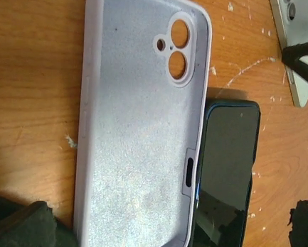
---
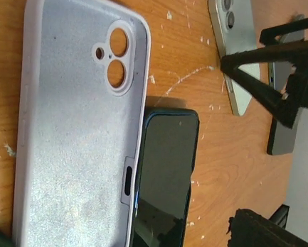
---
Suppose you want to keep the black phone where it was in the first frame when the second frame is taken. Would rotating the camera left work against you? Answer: No
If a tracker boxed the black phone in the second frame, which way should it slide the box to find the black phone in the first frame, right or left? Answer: Right
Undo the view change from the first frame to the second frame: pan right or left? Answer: Left
